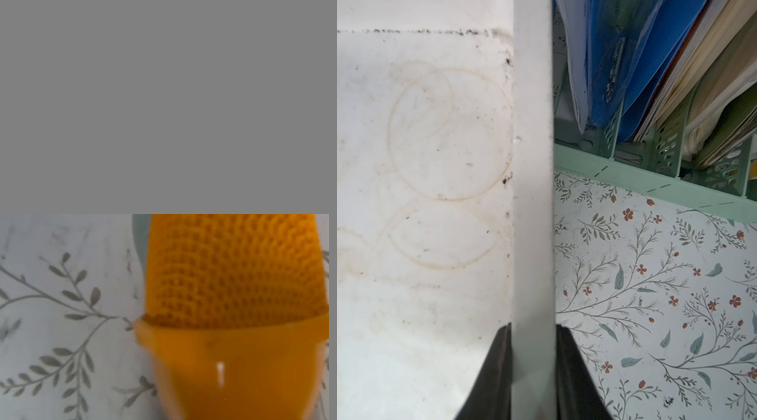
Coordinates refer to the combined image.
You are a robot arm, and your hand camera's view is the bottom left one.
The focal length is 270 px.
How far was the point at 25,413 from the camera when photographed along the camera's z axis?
0.11 meters

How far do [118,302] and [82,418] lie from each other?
4.0cm

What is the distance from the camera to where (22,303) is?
0.352 feet

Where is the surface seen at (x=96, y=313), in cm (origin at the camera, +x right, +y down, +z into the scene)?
(-2.1, -0.1, 10.3)

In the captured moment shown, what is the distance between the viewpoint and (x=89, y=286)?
0.10 m

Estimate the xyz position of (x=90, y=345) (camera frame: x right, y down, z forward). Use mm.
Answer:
(-23, 9, 105)

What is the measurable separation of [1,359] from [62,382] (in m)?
0.02

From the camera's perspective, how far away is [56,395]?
0.11 m

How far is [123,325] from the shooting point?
0.336ft

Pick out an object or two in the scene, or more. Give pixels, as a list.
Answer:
- microphone (233, 260)

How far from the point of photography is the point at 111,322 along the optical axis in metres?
0.10

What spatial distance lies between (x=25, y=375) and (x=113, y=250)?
49 millimetres

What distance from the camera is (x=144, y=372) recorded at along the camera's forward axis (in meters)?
0.10

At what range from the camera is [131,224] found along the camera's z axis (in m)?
0.10

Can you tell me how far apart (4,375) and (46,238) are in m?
0.04
